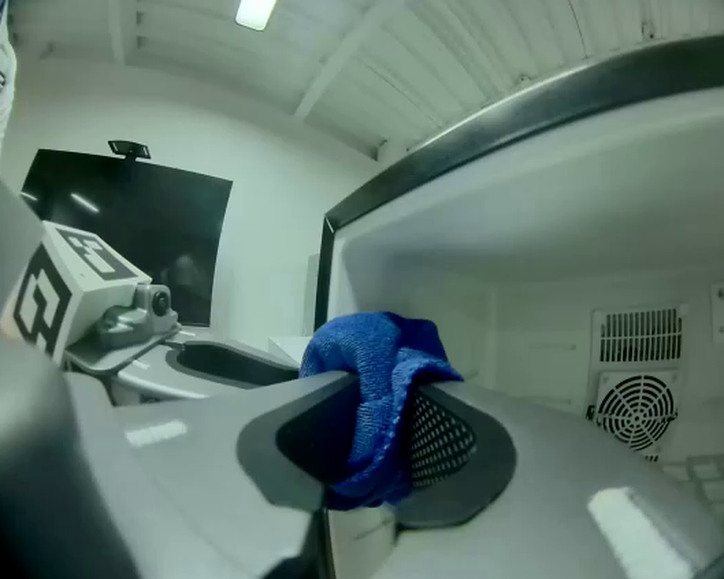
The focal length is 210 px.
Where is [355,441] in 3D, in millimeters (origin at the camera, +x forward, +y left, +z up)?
(99, 5, -81)

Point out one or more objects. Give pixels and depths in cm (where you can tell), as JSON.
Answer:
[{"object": "round white fan grille", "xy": [632, 409]}, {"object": "bunched blue terry cloth", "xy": [372, 377], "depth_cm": 10.1}]

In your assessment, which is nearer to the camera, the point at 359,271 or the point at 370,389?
the point at 370,389

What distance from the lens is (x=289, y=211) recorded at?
1.502m

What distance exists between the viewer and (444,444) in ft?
0.230

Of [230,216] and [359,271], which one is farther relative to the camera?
[230,216]

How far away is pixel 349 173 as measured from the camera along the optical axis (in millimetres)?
1851

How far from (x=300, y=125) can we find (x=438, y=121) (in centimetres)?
135.9

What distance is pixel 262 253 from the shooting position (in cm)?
138.0

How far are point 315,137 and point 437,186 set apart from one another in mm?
2155

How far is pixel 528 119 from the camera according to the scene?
0.036m

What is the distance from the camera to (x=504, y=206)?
61mm

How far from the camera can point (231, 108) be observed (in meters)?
1.192

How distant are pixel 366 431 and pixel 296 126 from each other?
219.2 cm

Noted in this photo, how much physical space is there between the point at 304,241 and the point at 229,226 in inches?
21.83

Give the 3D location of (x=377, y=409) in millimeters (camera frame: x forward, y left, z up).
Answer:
(98, -7, -61)

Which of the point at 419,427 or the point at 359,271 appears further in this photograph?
the point at 359,271

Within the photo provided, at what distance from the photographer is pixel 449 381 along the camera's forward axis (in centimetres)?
9.1
